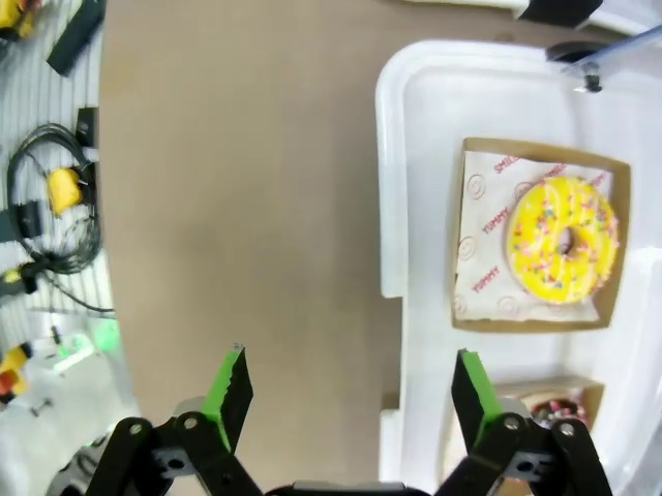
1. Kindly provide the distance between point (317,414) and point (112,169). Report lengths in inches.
11.5 inches
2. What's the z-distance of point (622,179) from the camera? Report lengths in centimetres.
22.2 centimetres
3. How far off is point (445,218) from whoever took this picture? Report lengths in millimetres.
263 millimetres
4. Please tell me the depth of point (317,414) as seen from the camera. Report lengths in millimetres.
319 millimetres
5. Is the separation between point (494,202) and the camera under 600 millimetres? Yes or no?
Yes
